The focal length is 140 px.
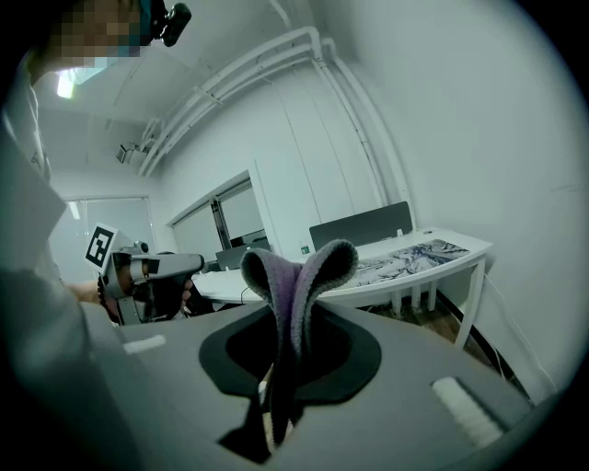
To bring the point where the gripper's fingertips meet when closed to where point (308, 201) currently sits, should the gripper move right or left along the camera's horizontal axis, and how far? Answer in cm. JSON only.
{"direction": "right", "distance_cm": 13.5}

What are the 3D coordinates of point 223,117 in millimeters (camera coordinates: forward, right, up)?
(1413, -942, 1497)

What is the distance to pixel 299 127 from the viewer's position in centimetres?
115.8

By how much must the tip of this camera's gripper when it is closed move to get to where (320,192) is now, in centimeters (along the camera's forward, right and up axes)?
(109.1, 23.8, 39.0)

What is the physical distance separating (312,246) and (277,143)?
1.075 m

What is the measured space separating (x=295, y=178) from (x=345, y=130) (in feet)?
2.097

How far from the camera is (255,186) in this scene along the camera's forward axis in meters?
1.369

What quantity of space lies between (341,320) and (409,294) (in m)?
1.517

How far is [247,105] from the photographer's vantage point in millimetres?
1286

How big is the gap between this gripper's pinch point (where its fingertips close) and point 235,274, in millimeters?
1373

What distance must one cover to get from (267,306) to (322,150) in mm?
1330

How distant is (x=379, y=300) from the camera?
115.9 cm

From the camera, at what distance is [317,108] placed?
42.18 inches

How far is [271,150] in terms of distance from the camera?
4.185 feet

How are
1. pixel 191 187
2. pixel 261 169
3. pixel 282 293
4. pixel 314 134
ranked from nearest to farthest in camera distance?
pixel 282 293 → pixel 314 134 → pixel 261 169 → pixel 191 187

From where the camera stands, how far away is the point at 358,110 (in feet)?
3.157

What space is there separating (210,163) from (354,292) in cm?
204.3

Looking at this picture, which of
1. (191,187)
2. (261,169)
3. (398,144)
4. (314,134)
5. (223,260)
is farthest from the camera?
(191,187)

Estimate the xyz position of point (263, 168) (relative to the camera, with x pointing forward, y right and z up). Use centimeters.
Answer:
(133.2, -31.5, 63.1)

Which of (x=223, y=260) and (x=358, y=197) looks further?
(x=223, y=260)

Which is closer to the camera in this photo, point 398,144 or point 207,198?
point 398,144

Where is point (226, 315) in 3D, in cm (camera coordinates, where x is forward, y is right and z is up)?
(7.0, -4.0, -5.1)

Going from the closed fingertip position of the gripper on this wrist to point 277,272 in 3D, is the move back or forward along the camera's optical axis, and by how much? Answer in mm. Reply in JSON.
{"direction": "back", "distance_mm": 27}

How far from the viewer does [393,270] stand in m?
0.538

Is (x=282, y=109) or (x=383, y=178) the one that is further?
(x=282, y=109)

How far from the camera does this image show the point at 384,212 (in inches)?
36.96

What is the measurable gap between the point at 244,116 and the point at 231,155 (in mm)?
510
